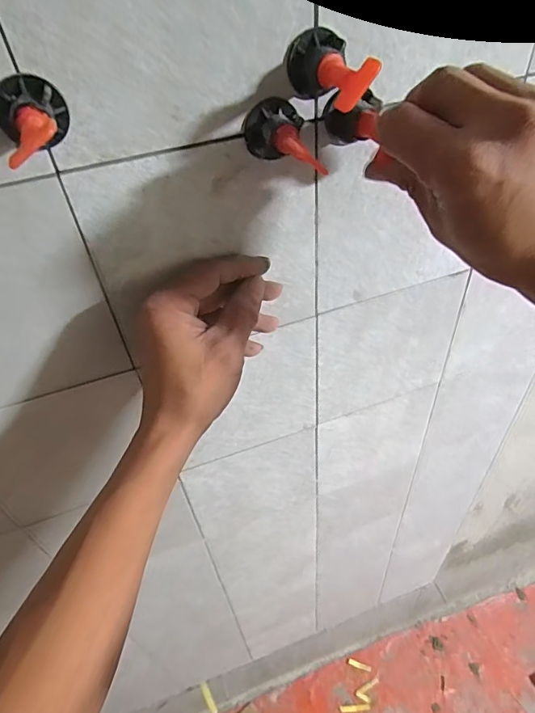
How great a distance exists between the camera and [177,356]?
10.53 inches

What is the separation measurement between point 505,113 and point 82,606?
319 millimetres

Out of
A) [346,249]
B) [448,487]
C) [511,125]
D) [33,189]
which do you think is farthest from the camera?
[448,487]

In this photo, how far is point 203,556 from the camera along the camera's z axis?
23.24 inches

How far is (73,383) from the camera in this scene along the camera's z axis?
1.101 ft

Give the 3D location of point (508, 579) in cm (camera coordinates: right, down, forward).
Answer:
(73.0, 67.4, 139.2)

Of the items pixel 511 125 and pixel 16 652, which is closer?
pixel 511 125

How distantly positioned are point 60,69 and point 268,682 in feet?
4.76

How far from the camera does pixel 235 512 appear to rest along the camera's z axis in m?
0.55

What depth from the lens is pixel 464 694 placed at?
4.035 feet

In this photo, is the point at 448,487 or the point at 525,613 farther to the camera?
the point at 525,613

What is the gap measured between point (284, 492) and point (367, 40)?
0.46m

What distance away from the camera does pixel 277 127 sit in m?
0.25

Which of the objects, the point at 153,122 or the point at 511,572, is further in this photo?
the point at 511,572

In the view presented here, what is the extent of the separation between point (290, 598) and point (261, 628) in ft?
0.41

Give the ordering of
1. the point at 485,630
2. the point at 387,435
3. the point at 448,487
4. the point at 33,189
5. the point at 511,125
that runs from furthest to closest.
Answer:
the point at 485,630, the point at 448,487, the point at 387,435, the point at 33,189, the point at 511,125

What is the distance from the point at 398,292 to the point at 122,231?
0.23 m

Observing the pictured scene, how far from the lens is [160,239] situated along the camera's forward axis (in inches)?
11.31

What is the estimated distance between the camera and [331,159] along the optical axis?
0.961 ft

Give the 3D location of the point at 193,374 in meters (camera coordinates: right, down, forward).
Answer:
(-0.043, 0.011, 0.270)

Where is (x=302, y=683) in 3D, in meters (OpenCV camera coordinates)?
(0.097, 0.903, 1.271)

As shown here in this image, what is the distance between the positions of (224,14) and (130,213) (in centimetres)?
11.2

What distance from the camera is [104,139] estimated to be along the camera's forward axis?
0.24 m
